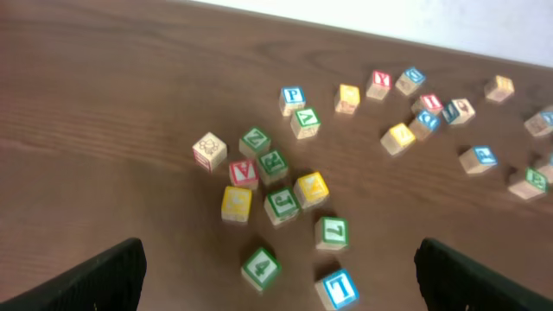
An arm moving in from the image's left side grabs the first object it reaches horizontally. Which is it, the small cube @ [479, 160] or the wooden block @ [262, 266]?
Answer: the wooden block
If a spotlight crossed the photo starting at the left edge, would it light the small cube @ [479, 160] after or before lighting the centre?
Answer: after
